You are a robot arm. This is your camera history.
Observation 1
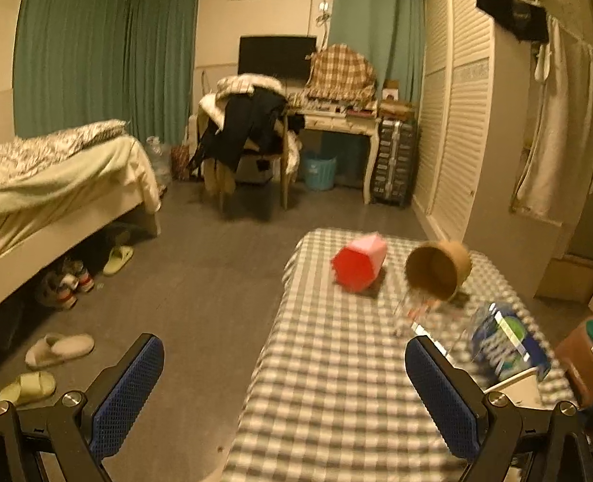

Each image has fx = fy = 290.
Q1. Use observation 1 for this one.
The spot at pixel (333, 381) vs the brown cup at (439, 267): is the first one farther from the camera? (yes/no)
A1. No.

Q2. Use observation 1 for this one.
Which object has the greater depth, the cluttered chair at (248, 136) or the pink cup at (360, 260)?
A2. The cluttered chair.

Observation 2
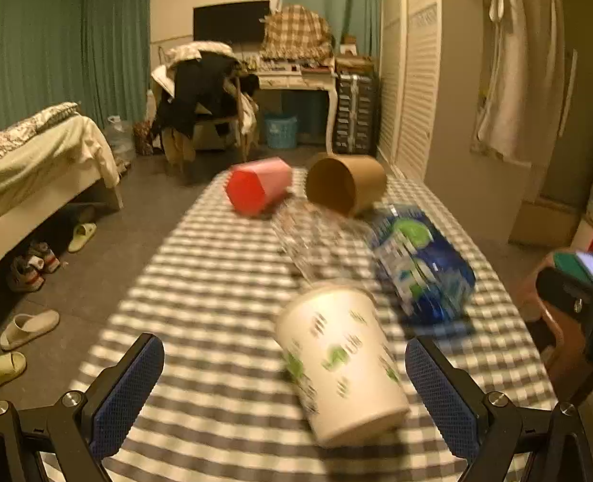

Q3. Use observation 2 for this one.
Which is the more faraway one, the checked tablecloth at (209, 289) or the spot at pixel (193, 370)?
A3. The checked tablecloth at (209, 289).

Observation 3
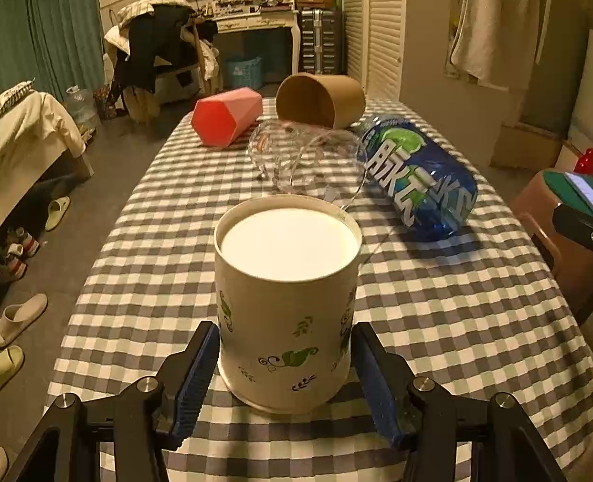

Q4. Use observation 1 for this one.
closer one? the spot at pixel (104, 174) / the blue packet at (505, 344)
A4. The blue packet at (505, 344).

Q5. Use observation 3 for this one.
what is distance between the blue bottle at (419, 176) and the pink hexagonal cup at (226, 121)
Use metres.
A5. 0.236 m.

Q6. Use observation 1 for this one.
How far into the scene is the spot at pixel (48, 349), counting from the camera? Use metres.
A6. 0.677 m.

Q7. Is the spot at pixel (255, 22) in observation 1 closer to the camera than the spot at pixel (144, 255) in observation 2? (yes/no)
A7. No.

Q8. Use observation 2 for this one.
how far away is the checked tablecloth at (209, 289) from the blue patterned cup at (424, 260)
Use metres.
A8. 0.189 m.

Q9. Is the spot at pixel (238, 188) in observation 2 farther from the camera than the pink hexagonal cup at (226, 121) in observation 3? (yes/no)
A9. Yes.

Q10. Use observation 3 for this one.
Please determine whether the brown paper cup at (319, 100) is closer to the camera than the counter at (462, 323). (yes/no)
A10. No.

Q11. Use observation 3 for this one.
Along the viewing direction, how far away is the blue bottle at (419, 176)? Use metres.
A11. 0.183 m.

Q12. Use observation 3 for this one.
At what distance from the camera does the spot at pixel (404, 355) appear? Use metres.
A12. 0.150 m.

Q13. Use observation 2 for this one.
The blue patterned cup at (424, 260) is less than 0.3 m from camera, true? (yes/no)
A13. Yes.

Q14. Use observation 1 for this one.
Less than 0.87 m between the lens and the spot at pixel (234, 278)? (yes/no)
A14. No.

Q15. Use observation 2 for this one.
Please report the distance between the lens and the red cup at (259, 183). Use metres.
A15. 0.366 m.

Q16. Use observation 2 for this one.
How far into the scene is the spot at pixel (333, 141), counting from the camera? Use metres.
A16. 2.300 m.

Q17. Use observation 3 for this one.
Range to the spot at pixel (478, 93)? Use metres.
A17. 1.062 m.

